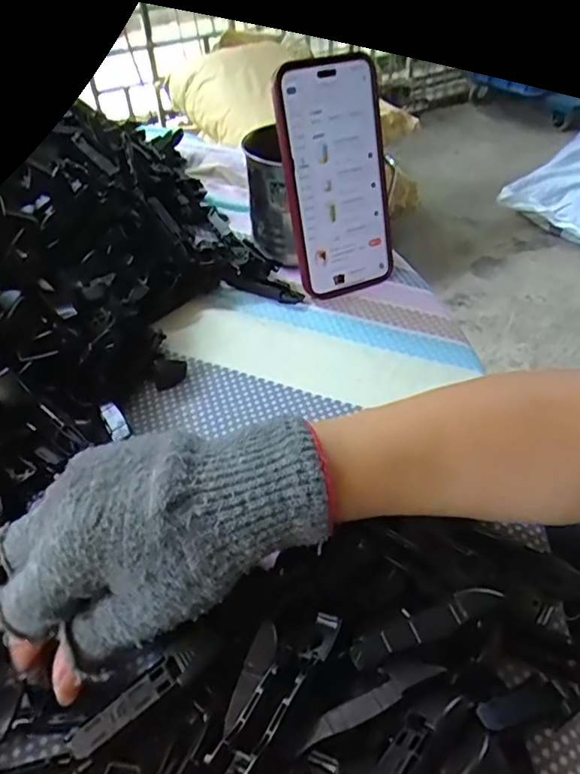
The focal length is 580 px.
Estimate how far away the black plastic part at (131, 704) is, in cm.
22.1
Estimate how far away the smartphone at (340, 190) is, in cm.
41.1
